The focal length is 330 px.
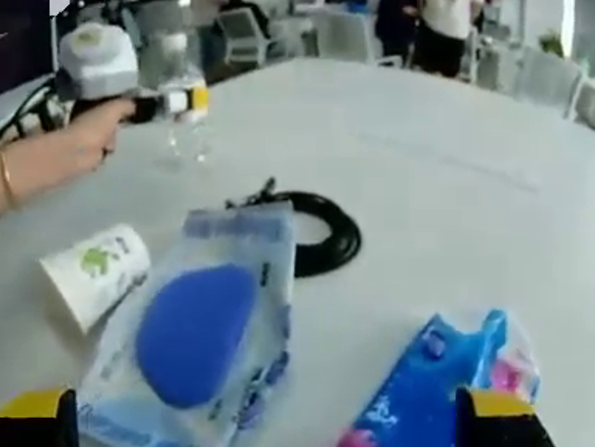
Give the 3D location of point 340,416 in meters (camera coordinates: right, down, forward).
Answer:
(0.027, 0.110, 0.166)

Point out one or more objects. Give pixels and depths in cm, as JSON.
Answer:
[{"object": "blue sponge pack", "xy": [196, 342], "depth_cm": 19.4}]

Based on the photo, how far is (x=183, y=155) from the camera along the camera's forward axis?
447 mm

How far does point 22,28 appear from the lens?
0.411m

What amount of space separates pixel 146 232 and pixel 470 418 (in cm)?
31.5

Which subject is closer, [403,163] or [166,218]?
[166,218]

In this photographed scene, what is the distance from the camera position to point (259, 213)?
0.841 feet

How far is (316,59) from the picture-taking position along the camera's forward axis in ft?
3.442

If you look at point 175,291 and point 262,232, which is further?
point 262,232

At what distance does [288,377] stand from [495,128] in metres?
0.597

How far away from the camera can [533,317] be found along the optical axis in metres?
0.209

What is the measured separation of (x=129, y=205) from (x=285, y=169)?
0.631 ft

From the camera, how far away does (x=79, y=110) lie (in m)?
0.249

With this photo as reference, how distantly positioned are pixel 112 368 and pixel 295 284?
148 millimetres

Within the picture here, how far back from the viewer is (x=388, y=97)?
0.650 meters

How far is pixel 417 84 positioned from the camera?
76.2cm

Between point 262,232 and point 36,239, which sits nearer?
point 262,232

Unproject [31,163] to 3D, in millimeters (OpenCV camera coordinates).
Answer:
(-222, -57, 209)
